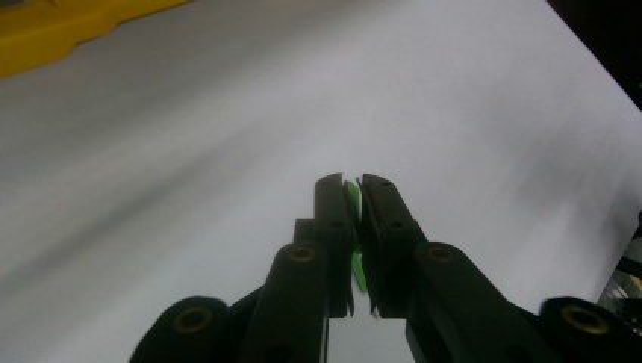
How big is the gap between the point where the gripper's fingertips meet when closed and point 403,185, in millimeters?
130

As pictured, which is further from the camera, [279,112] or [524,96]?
[524,96]

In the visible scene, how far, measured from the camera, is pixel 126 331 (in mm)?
156

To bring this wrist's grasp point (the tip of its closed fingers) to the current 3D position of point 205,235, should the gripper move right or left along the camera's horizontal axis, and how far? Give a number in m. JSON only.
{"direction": "left", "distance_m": 0.074}

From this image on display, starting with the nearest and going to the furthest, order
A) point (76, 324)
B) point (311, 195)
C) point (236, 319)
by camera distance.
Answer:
point (236, 319), point (76, 324), point (311, 195)

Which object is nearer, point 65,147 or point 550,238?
point 65,147

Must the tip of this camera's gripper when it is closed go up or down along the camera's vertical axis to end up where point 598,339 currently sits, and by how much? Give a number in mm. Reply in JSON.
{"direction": "down", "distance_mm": 18}

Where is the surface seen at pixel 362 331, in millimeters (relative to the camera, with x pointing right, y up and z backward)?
(24, -89, -193)

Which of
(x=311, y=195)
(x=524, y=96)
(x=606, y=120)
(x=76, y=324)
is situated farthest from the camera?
(x=606, y=120)

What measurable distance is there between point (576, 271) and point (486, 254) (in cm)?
9.3

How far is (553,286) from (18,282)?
1.110ft

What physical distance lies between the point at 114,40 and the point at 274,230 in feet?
0.49

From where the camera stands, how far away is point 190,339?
0.174ft

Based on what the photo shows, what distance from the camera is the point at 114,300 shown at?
158mm

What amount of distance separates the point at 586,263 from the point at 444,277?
0.29 m

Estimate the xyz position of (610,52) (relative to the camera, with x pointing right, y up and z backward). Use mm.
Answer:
(361, 161, -407)

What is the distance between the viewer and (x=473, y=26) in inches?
12.21

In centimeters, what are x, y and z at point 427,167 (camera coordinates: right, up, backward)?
(7.9, 1.1, -24.6)

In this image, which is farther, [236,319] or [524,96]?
[524,96]

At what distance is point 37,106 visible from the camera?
17.0 centimetres

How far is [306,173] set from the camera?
0.21 m

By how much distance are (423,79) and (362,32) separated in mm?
62

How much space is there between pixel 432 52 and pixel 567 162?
0.532ft

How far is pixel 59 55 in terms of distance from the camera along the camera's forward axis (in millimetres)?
177

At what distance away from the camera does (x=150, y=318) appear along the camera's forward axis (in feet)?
0.53

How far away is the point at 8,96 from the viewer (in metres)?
0.17

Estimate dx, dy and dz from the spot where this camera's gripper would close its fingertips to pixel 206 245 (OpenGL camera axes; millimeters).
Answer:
(-72, -28, -65)
